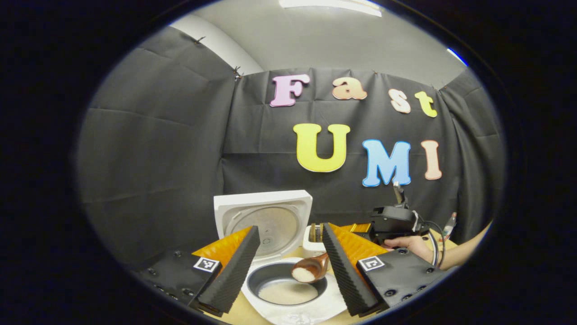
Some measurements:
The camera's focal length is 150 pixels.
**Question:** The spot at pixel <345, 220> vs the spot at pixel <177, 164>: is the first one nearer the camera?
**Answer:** No

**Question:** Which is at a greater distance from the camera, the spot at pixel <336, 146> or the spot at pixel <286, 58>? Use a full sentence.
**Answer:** Of the spot at pixel <336, 146> and the spot at pixel <286, 58>, the more remote from the camera is the spot at pixel <286, 58>.

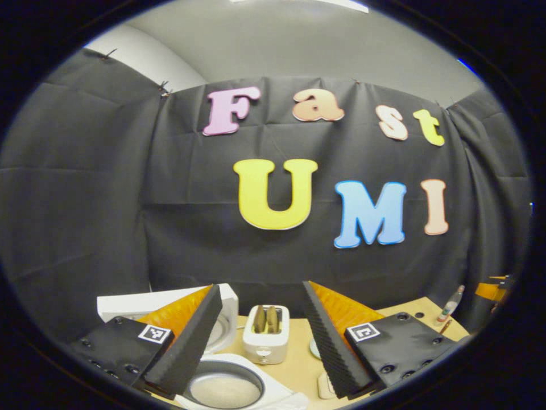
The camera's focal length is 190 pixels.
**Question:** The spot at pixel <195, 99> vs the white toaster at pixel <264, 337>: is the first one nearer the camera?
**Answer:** No

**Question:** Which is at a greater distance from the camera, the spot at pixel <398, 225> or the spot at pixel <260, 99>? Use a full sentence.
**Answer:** Of the spot at pixel <398, 225> and the spot at pixel <260, 99>, the more remote from the camera is the spot at pixel <260, 99>.

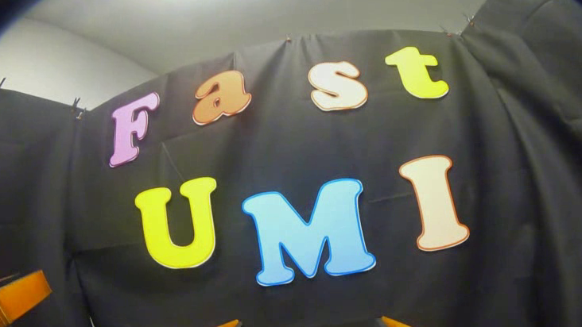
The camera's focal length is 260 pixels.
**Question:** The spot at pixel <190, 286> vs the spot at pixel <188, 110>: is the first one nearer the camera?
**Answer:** Yes

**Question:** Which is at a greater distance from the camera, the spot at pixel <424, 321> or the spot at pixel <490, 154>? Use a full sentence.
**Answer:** Of the spot at pixel <424, 321> and the spot at pixel <490, 154>, the more remote from the camera is the spot at pixel <490, 154>.

